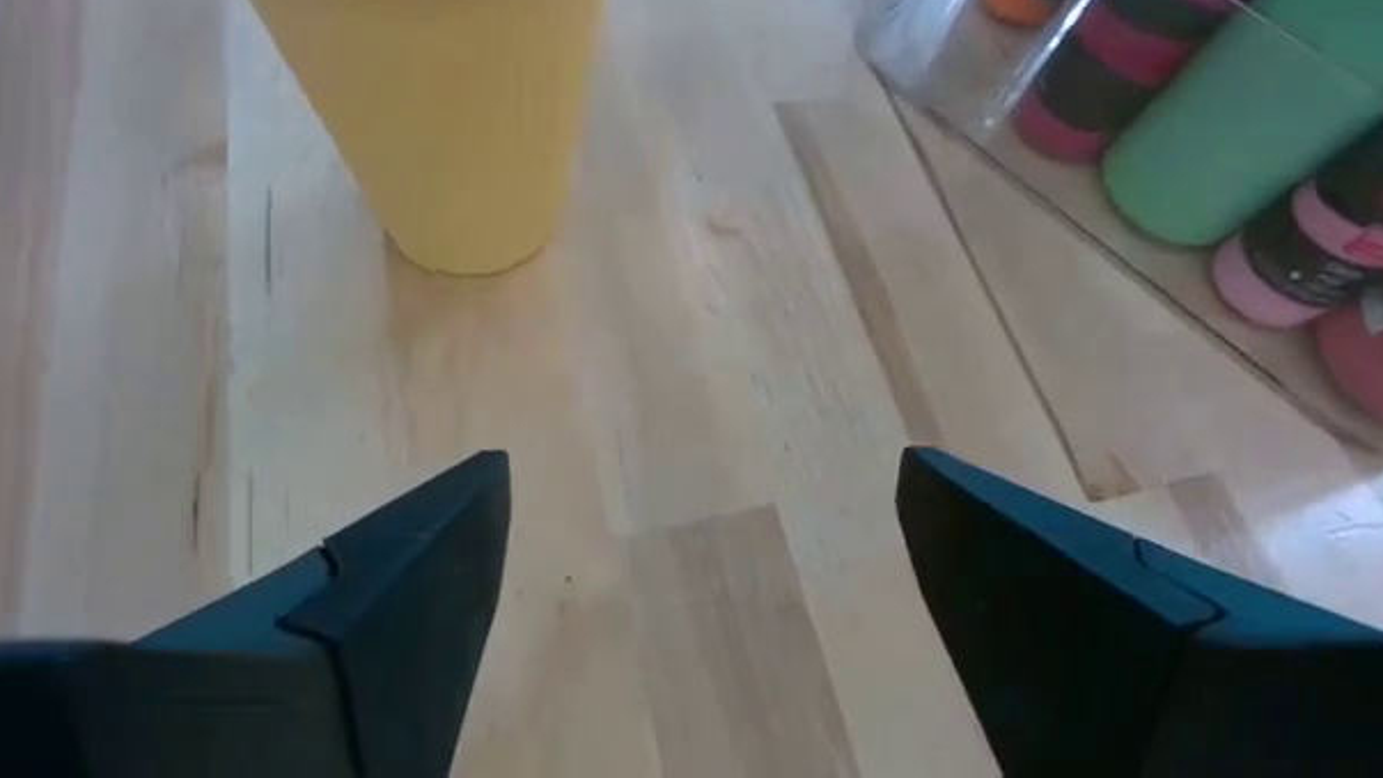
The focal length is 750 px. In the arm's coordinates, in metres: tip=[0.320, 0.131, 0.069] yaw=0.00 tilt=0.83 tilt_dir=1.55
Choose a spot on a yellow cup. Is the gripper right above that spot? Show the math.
Yellow cup: at (439, 58)
Where the gripper would land: (686, 591)
Offset right in the image ≈ -0.050 m
Offset up in the image ≈ 0.077 m
Image right, in the arm's axes = (cos(yaw), sin(yaw)) = (cos(0.00), sin(0.00)) = (1.000, 0.000)
Image up, in the arm's axes = (-sin(yaw), cos(yaw)) = (0.000, 1.000)
Move = offset right × image right + offset up × image up = -0.050 × (1.000, 0.000) + 0.077 × (0.000, 1.000) = (-0.050, 0.077) m
Target = tip + move = (0.320, 0.131) + (-0.050, 0.077) = (0.270, 0.208) m
Length of the move = √((-0.050)² + 0.077²) = 0.092 m
Lined up (within 0.02 m)? 0.092 ≥ 0.02, so no
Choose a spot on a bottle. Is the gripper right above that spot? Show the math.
Bottle: at (1280, 90)
Where the gripper would land: (686, 591)
Offset right in the image ≈ 0.155 m
Offset up in the image ≈ 0.119 m
Image right, in the arm's axes = (cos(yaw), sin(yaw)) = (cos(0.00), sin(0.00)) = (1.000, 0.000)
Image up, in the arm's axes = (-sin(yaw), cos(yaw)) = (0.000, 1.000)
Move = offset right × image right + offset up × image up = 0.155 × (1.000, 0.000) + 0.119 × (0.000, 1.000) = (0.155, 0.119) m
Target = tip + move = (0.320, 0.131) + (0.155, 0.119) = (0.475, 0.250) m
Length of the move = √(0.155² + 0.119²) = 0.195 m
Lined up (within 0.02 m)? 0.195 ≥ 0.02, so no
